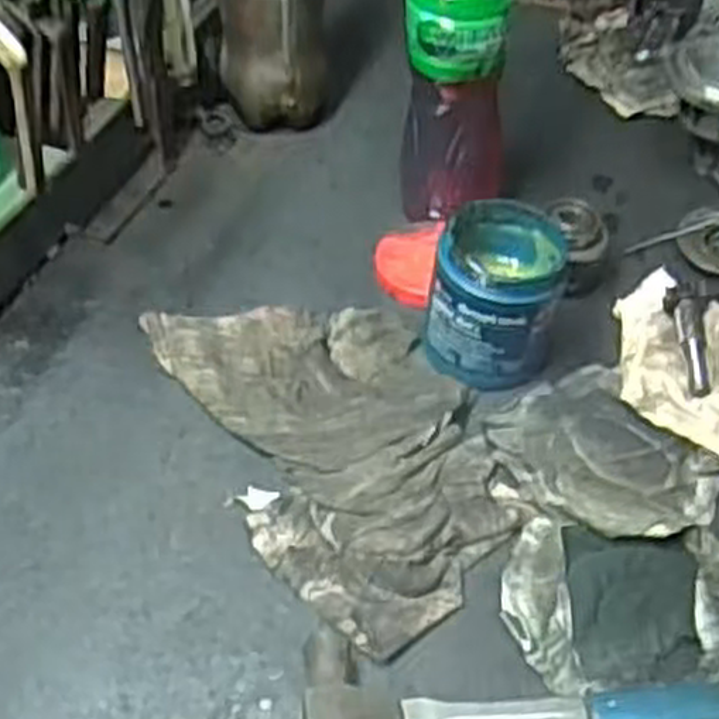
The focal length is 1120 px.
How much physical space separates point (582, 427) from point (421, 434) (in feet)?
0.41

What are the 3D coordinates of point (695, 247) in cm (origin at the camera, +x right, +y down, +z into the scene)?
(28.3, -9.3, 94.1)

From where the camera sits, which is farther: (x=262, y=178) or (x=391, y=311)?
(x=262, y=178)

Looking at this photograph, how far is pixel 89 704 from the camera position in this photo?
0.64 metres

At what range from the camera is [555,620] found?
676 millimetres

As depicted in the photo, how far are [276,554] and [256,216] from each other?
1.146 ft

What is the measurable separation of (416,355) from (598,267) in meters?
0.19

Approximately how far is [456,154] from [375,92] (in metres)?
0.21

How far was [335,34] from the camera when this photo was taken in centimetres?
122.6

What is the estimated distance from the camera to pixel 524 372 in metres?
0.82

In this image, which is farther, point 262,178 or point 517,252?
point 262,178

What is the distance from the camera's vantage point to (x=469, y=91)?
893 millimetres

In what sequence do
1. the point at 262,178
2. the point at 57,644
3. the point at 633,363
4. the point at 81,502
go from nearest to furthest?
the point at 57,644 → the point at 81,502 → the point at 633,363 → the point at 262,178

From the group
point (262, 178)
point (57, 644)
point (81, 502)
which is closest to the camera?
point (57, 644)

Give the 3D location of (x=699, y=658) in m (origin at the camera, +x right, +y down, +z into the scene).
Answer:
(0.208, 0.182, 0.653)

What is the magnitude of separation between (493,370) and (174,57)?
399 mm

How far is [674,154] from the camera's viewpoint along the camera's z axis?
1059 mm

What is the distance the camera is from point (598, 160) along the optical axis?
1042 millimetres

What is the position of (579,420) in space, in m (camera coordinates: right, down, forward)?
(0.159, 0.044, 0.797)

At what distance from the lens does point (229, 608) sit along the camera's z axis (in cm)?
68.3

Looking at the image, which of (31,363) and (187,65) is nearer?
(31,363)

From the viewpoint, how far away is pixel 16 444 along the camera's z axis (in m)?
0.79

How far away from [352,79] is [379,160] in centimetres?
16.3
